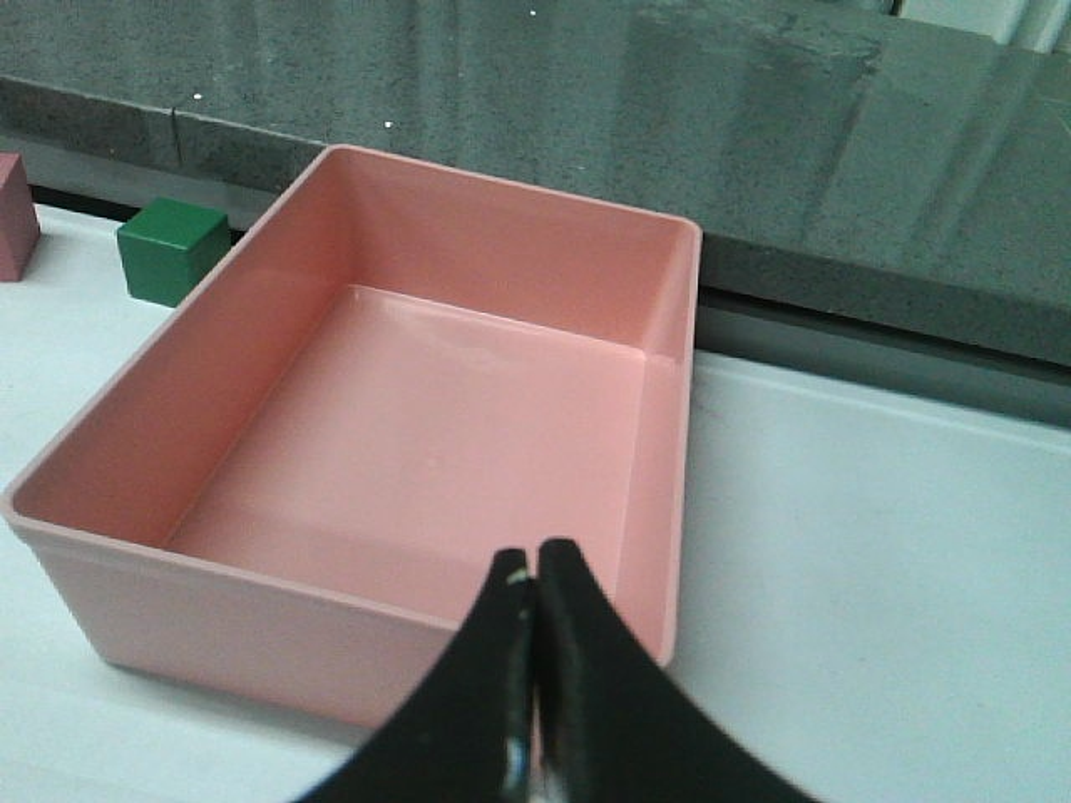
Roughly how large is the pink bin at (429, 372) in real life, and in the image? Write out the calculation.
Physical size ≈ 23.8 cm
Edge pixels: (112, 381), (679, 505)
Size in the image = sqrt((679 - 112)^2 + (505 - 381)^2) = 580 px
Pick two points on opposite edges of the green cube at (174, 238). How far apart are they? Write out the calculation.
Physical size ≈ 6.9 cm
Edge pixels: (129, 286), (204, 207)
Size in the image = sqrt((204 - 129)^2 + (286 - 207)^2) = 109 px
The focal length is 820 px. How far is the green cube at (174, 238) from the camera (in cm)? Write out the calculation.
Depth = focal length * physical size / size in the image = 820 * 6.9 / 109 = 51.9 cm
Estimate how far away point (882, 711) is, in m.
0.390
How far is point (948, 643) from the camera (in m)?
0.425
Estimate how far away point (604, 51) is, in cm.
75.3
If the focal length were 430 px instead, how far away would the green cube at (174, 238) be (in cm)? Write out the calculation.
Depth = focal length * physical size / size in the image = 430 * 6.9 / 109 = 27.2 cm
